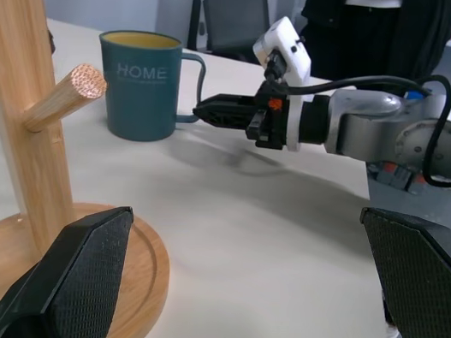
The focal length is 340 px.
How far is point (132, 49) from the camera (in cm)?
30.4
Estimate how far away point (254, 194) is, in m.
0.313
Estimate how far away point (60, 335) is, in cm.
6.0
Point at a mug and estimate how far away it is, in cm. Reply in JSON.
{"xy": [142, 61], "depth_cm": 31.2}
